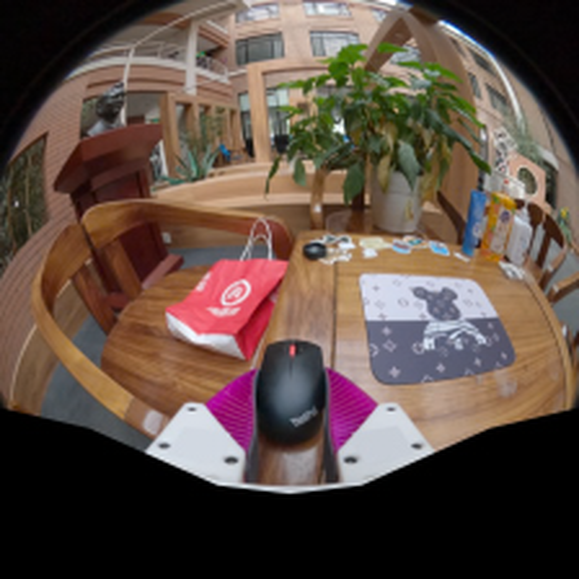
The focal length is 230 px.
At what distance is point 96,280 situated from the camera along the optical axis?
1003 millimetres

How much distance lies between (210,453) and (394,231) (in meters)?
0.992

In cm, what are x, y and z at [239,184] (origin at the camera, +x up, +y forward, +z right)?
(91.6, 181.5, -44.7)

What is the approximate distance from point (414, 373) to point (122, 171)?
1.484m

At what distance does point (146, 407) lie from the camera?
0.202 meters

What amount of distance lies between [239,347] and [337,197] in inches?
54.21

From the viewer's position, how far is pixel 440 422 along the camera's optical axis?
160mm

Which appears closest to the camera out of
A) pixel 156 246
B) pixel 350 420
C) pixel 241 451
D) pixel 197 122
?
pixel 241 451

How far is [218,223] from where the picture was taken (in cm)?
66.6

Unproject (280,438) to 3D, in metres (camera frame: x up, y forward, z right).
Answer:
(-0.107, 0.136, -0.007)

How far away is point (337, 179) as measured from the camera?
1.582 metres

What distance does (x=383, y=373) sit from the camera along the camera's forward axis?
221 mm

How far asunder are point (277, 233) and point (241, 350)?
14.10 inches

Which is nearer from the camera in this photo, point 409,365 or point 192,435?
point 192,435

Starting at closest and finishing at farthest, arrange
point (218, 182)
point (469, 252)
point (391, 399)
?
1. point (391, 399)
2. point (469, 252)
3. point (218, 182)

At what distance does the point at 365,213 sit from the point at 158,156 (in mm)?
6607

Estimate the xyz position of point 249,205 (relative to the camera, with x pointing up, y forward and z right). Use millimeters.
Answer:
(574, 1472, -278)

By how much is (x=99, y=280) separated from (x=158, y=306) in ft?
2.952

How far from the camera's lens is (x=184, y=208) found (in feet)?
2.129

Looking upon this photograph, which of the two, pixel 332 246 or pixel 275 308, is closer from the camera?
pixel 275 308

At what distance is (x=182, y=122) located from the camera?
13.980ft

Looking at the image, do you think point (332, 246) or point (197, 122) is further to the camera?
point (197, 122)

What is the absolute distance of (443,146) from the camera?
1.867ft
